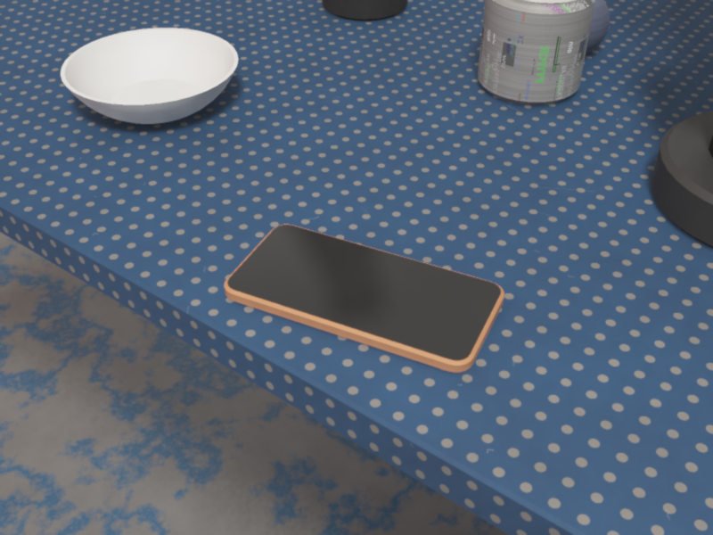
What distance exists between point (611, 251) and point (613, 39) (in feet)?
1.06

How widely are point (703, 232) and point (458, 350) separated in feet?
0.62

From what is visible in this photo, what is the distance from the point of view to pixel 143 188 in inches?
22.43

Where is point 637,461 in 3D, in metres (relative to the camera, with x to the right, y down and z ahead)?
(0.132, 0.091, 0.392)

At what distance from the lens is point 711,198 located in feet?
1.65

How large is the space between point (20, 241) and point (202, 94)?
6.44 inches

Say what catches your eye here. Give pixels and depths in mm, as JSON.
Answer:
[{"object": "phone", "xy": [369, 296], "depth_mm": 471}]

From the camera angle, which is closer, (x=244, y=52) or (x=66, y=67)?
(x=66, y=67)

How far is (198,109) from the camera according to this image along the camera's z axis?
626 millimetres

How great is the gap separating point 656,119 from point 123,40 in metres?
0.43

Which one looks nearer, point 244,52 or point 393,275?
point 393,275

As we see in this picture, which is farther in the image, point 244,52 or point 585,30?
point 244,52

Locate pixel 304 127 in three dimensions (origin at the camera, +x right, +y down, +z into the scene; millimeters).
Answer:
(-40, -107, 635)

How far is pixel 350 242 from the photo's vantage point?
510 millimetres

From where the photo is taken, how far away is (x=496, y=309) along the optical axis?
464mm

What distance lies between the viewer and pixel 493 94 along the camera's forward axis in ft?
2.20

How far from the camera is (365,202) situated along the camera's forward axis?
0.56 metres

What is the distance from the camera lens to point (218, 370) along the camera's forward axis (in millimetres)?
1469
